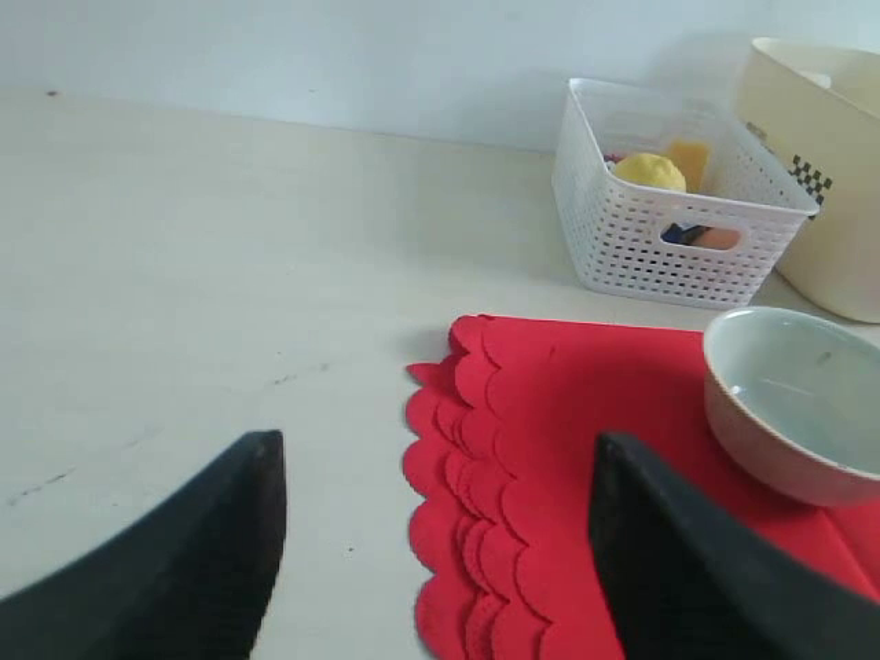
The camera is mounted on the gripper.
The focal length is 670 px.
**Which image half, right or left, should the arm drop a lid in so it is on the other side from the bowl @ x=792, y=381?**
left

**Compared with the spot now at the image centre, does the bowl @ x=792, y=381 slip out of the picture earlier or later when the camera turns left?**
earlier

